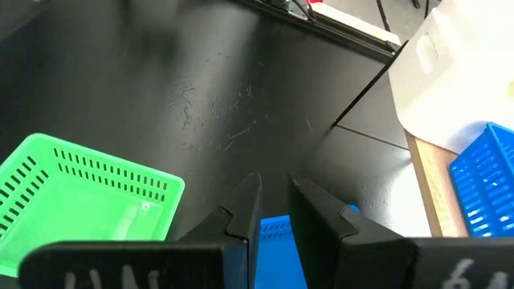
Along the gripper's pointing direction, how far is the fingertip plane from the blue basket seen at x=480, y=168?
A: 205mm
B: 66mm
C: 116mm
C
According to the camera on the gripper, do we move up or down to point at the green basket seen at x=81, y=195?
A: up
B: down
B
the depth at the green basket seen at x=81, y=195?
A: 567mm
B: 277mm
B
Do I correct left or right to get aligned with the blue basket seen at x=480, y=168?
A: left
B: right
B
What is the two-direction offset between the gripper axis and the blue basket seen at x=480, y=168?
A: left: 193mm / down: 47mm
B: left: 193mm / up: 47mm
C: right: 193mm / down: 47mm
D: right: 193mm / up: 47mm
C
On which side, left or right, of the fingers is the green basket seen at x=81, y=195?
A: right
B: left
B
